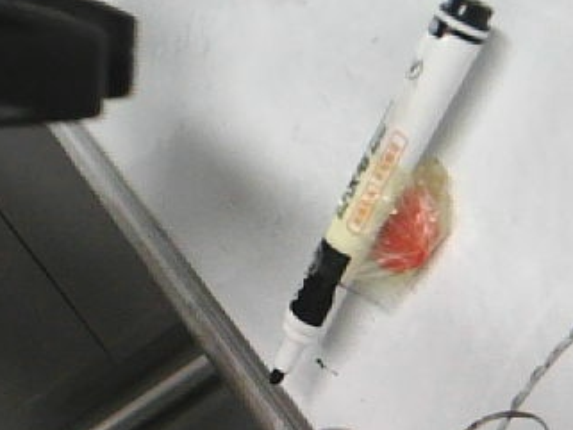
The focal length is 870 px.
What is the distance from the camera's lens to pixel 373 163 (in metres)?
0.257

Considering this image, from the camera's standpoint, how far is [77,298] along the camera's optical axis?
4.137 feet

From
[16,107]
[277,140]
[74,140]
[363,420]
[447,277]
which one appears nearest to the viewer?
[16,107]

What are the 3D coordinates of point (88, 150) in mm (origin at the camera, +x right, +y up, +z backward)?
(-103, 33, -463)

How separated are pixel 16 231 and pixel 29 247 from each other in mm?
32

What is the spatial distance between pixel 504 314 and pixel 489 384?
0.068ft

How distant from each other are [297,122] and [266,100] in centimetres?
2.2

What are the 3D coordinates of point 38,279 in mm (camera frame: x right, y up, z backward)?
(-343, -89, -1217)

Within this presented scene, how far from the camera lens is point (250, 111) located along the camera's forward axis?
0.350m

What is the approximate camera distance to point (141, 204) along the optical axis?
0.421m

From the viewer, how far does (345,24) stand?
1.006ft

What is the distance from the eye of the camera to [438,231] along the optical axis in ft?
0.864

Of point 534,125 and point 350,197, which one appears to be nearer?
point 534,125

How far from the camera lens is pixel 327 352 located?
0.305 meters

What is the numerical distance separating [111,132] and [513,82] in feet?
0.825

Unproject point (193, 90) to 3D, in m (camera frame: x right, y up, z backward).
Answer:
(-0.040, 0.054, -0.386)

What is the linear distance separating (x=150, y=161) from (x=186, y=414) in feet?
3.455

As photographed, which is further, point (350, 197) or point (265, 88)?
point (265, 88)

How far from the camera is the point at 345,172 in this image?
0.302m

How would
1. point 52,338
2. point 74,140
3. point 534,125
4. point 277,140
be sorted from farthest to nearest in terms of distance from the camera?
point 52,338, point 74,140, point 277,140, point 534,125

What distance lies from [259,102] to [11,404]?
113.9 centimetres

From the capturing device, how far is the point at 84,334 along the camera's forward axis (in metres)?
1.307

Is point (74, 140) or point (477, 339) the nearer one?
point (477, 339)
